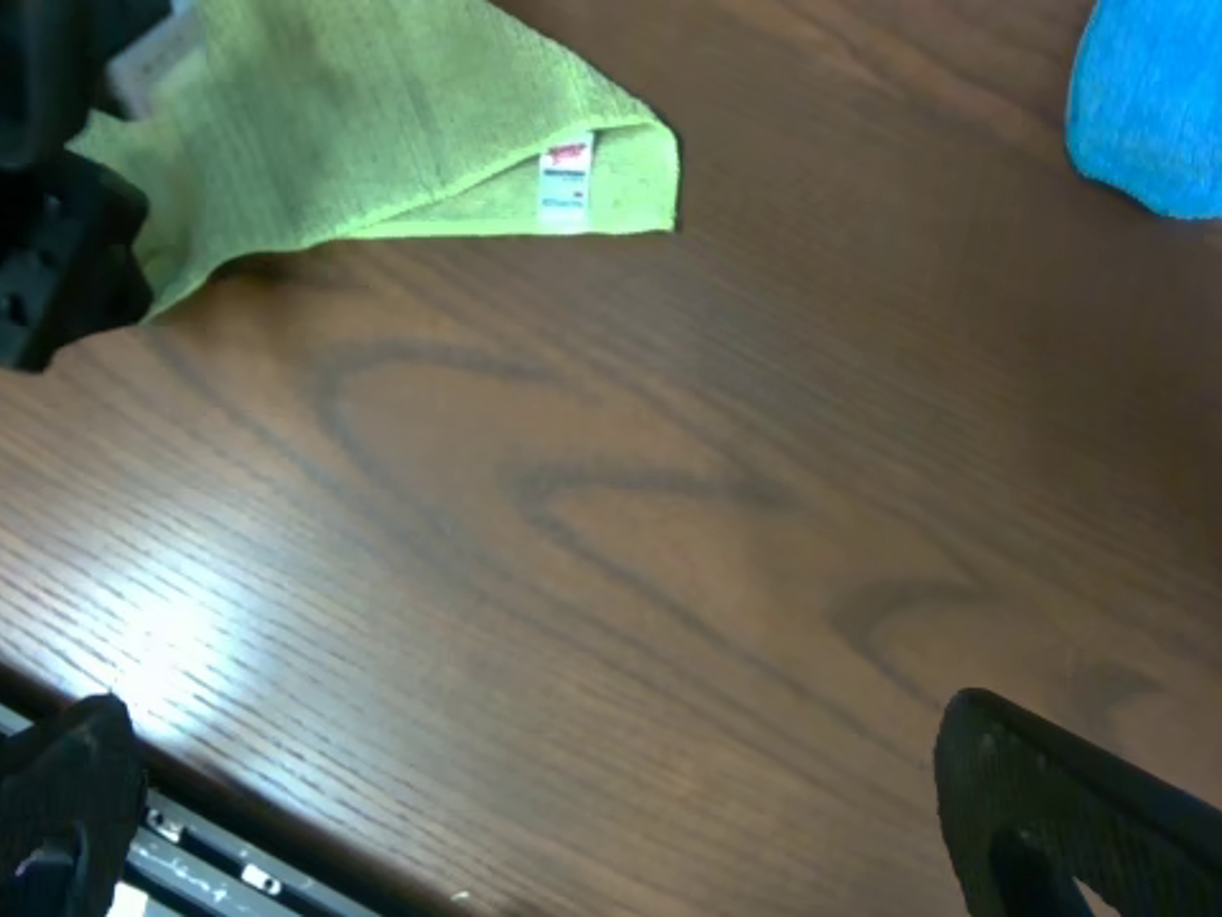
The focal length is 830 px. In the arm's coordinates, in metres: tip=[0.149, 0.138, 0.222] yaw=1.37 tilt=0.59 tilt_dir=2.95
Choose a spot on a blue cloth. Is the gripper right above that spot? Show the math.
Blue cloth: pixel (1207, 87)
Where the gripper would land: (531, 638)
Gap right in the picture: about 0.286 m
Gap up in the picture: about 0.231 m
Picture right, in the arm's axes = (cos(yaw), sin(yaw)) = (cos(1.37), sin(1.37)) = (0.199, 0.980)
Picture up, in the arm's axes = (-sin(yaw), cos(yaw)) = (-0.980, 0.199)
Move = gap right * picture right + gap up * picture up = 0.286 * (0.199, 0.980) + 0.231 * (-0.980, 0.199) = (-0.169, 0.326) m
New position = tip + move = (0.149, 0.138) + (-0.169, 0.326) = (-0.020, 0.464) m
Length of the move = sqrt((-0.169)^2 + 0.326^2) = 0.367 m
Lined up (within 0.02 m)? 0.367 >= 0.02, so no
